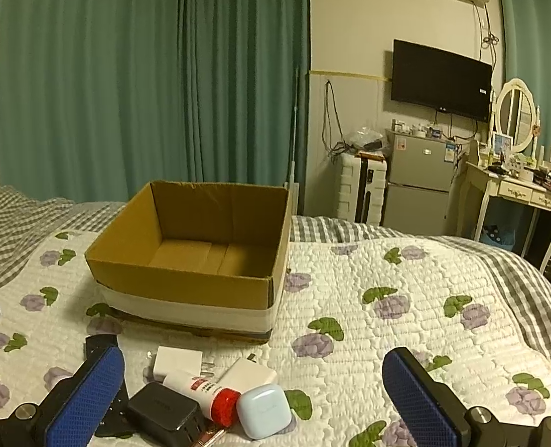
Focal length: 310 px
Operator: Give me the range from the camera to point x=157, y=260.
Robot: 46.4 cm or so.
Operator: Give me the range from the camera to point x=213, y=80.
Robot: 213.5 cm or so.
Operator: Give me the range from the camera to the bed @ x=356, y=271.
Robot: 45.4 cm or so.
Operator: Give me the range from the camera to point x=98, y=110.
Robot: 130.0 cm or so.
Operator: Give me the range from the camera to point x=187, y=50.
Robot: 200.9 cm or so.
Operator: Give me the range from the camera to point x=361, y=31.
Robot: 177.8 cm or so.
